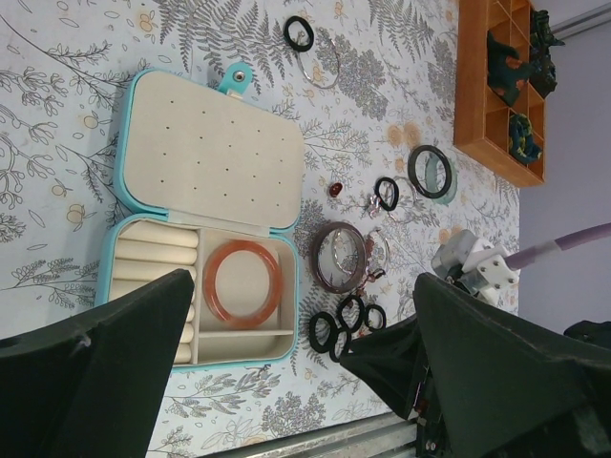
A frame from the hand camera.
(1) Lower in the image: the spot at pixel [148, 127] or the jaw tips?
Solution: the jaw tips
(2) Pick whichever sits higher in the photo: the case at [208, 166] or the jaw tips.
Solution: the case at [208, 166]
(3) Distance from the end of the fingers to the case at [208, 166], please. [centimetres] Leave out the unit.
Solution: 18
